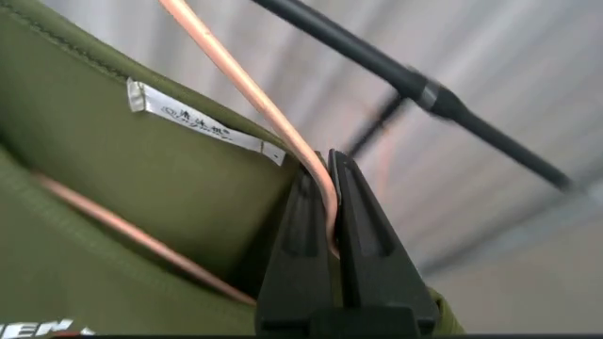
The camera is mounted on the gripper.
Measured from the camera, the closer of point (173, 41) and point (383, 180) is point (173, 41).
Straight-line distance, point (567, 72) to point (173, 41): 134 centimeters.
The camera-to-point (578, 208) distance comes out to 116 centimeters.
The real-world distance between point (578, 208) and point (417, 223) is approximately 64 centimeters.
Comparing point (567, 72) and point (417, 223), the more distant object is point (417, 223).
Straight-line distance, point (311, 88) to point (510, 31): 65 centimeters.
